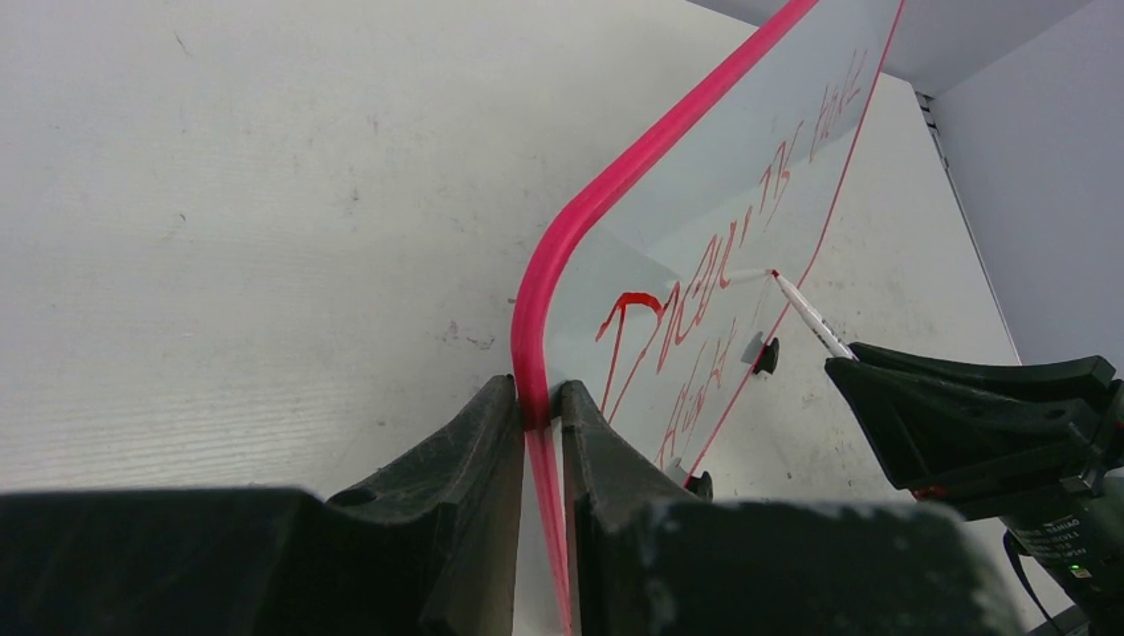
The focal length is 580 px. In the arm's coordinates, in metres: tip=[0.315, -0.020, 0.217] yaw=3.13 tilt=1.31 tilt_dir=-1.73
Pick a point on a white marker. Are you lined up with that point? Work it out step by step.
White marker: at (844, 354)
Going straight down, the gripper lands at: (368, 478)
Error right in the picture ~ 0.242 m
Error up in the picture ~ 0.075 m
Picture right, in the arm's axes = (cos(yaw), sin(yaw)) = (cos(3.13), sin(3.13)) = (-1.000, 0.012)
Picture up, in the arm's axes = (-sin(yaw), cos(yaw)) = (-0.012, -1.000)
Move = error right * picture right + error up * picture up = 0.242 * (-1.000, 0.012) + 0.075 * (-0.012, -1.000) = (-0.243, -0.072) m
Target = tip + move = (0.315, -0.020) + (-0.243, -0.072) = (0.072, -0.092) m
Length of the move = sqrt((-0.243)**2 + (-0.072)**2) = 0.253 m
Lined up (within 0.02 m)? 0.253 >= 0.02, so no
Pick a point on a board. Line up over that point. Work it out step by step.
Board: at (650, 305)
Going straight down, the gripper lands at: (368, 478)
Error right in the picture ~ 0.038 m
Error up in the picture ~ 0.032 m
Picture right, in the arm's axes = (cos(yaw), sin(yaw)) = (cos(3.13), sin(3.13)) = (-1.000, 0.012)
Picture up, in the arm's axes = (-sin(yaw), cos(yaw)) = (-0.012, -1.000)
Move = error right * picture right + error up * picture up = 0.038 * (-1.000, 0.012) + 0.032 * (-0.012, -1.000) = (-0.038, -0.032) m
Target = tip + move = (0.315, -0.020) + (-0.038, -0.032) = (0.277, -0.052) m
Length of the move = sqrt((-0.038)**2 + (-0.032)**2) = 0.050 m
Lined up to begin with (within 0.02 m)? 0.050 >= 0.02, so no
